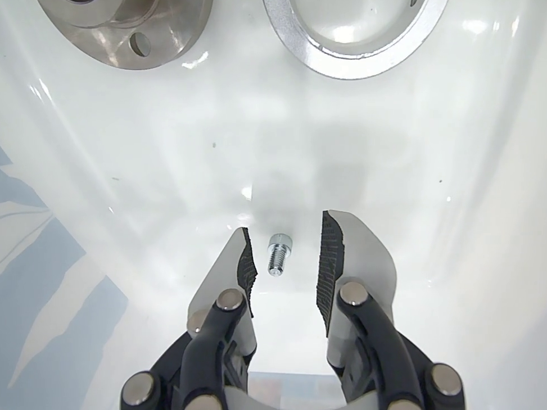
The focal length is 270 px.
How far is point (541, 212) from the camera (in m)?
0.121
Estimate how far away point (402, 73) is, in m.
0.089
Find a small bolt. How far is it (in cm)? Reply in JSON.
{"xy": [280, 243], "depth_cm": 13.9}
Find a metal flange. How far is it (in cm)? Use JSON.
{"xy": [132, 8], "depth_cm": 6.6}
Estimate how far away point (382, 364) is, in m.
0.067
